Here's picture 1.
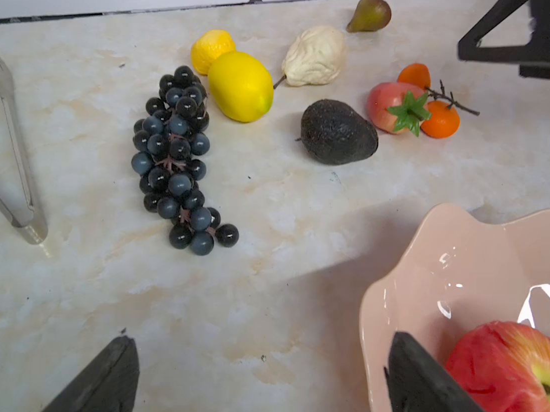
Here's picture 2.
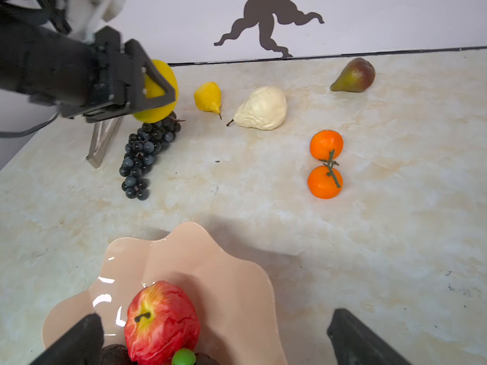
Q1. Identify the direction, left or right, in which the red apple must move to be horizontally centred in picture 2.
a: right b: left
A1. a

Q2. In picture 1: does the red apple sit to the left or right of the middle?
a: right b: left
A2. a

